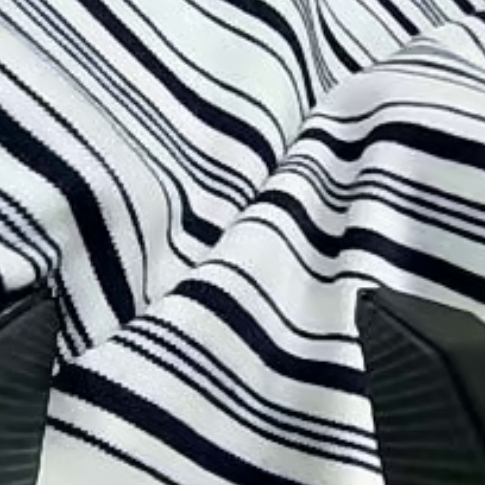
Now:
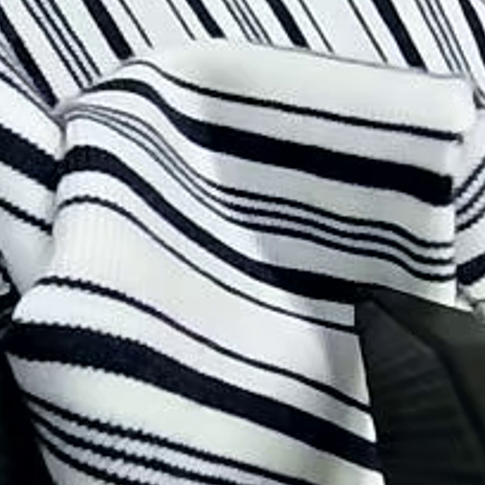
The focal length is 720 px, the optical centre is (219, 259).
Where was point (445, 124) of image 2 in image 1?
moved
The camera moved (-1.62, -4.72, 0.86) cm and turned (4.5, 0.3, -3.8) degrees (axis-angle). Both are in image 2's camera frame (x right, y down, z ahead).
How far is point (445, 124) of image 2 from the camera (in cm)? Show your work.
In image 1: it moved, so can't triangulate
Depth ≈ 9.2 cm
